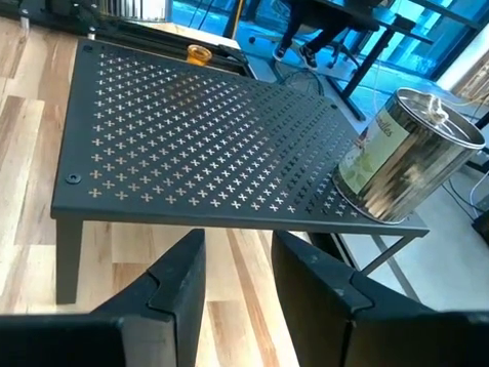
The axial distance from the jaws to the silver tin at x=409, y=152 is 14.4 centimetres.
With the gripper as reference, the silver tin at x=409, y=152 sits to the right.
